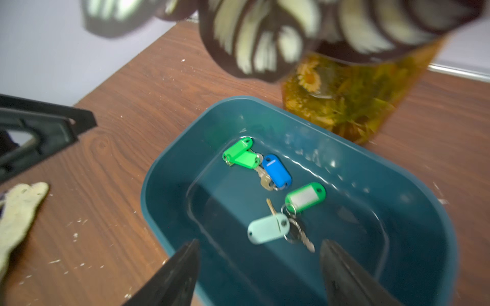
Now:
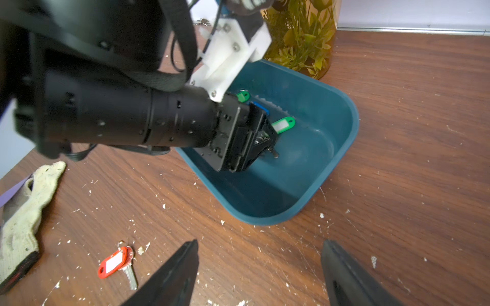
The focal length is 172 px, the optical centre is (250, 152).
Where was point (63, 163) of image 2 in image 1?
[45, 185]
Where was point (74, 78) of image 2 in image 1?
moved
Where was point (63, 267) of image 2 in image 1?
out of view
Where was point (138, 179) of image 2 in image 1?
[140, 230]
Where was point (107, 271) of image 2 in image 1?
out of view
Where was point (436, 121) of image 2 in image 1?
out of view
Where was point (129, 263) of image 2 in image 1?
out of view
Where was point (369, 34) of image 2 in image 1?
[442, 76]
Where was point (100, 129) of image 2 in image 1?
moved
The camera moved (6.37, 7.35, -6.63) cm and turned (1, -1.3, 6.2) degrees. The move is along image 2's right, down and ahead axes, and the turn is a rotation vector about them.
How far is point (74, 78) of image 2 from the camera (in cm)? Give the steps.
Same point in image 1: it moved, so can't triangulate
Depth by eye ≈ 9.0 cm
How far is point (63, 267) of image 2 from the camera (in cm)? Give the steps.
Same point in image 1: out of view, so can't triangulate
Depth by eye ≈ 25.3 cm
